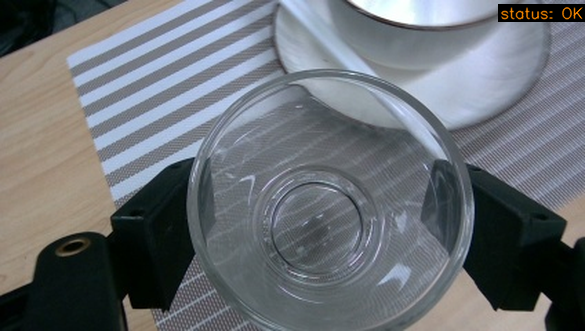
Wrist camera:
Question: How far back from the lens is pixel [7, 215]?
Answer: I'd estimate 21.6 centimetres.

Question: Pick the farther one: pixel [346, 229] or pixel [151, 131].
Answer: Pixel [151, 131] is farther.

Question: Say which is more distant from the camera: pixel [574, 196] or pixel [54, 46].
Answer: It's pixel [54, 46].

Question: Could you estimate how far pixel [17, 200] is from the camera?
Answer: Pixel [17, 200] sits about 21.9 centimetres away.

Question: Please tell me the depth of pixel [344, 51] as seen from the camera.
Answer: About 19.1 centimetres.

